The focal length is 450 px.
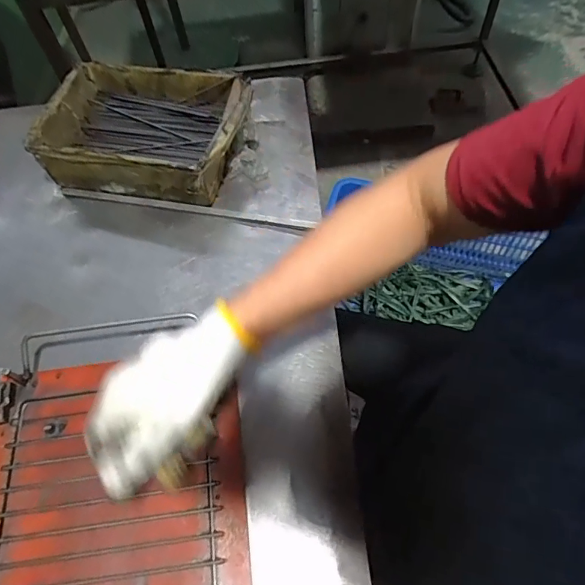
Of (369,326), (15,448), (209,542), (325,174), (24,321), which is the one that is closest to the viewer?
(209,542)

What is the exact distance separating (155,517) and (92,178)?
407mm

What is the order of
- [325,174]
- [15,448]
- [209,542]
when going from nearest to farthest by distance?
[209,542] → [15,448] → [325,174]

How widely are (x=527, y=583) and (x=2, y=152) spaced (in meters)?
0.750

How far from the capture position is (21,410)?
44.2 centimetres

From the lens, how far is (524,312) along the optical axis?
0.286 meters

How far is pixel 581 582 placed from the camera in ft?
0.679

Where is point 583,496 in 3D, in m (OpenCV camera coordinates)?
(0.137, 0.096, 0.216)

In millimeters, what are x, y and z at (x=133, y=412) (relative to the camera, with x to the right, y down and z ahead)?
(-110, 83, 313)

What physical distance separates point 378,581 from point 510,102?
1.702 m

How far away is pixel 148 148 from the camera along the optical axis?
607 millimetres

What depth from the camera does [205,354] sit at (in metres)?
0.324

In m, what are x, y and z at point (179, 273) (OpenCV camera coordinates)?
(-0.133, -0.022, 0.532)

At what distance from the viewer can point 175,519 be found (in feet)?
1.298

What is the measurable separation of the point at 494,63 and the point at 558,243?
1524 millimetres

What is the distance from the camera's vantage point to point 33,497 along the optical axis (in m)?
0.403

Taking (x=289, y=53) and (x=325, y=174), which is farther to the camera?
(x=289, y=53)

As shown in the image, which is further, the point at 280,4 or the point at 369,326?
the point at 280,4

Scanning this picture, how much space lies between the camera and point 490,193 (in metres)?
0.301

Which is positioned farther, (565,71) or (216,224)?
(565,71)

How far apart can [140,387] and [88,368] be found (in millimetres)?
166

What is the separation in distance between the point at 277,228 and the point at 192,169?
0.122 metres

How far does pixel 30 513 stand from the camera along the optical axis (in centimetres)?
39.7
